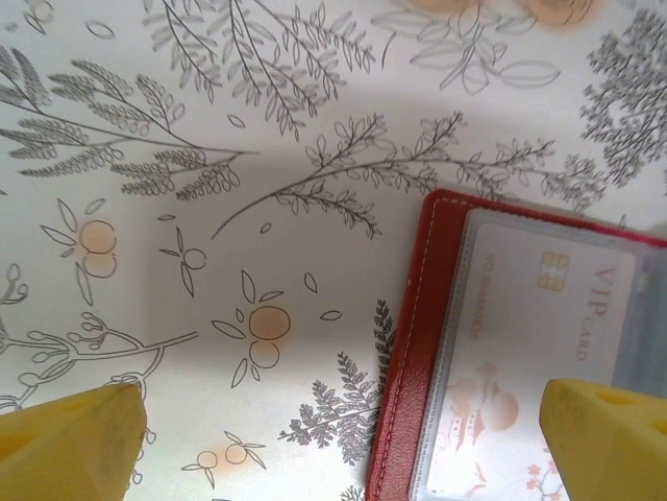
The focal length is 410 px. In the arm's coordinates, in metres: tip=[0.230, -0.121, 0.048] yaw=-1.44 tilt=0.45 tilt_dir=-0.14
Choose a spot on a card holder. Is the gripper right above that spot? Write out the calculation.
Card holder: at (412, 346)
Where the gripper would land: (329, 356)
Offset right in the picture ~ 0.026 m
Offset up in the picture ~ 0.004 m
Picture right, in the arm's axes = (cos(yaw), sin(yaw)) = (cos(-1.44), sin(-1.44)) = (0.130, -0.991)
Picture up, in the arm's axes = (-sin(yaw), cos(yaw)) = (0.991, 0.130)
Move = offset right * picture right + offset up * picture up = 0.026 * (0.130, -0.991) + 0.004 * (0.991, 0.130) = (0.007, -0.025) m
Target = tip + move = (0.230, -0.121) + (0.007, -0.025) = (0.237, -0.146) m
Length of the move = sqrt(0.007**2 + (-0.025)**2) = 0.026 m
Lined up (within 0.02 m)? 0.026 >= 0.02, so no
